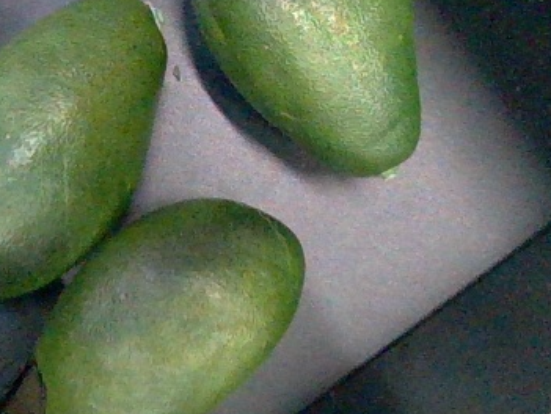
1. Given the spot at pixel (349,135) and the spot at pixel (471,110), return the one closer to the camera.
the spot at pixel (349,135)
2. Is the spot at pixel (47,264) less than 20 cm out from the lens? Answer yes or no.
yes
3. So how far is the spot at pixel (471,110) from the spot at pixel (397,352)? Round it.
9 cm
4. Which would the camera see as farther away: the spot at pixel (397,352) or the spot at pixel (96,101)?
the spot at pixel (397,352)
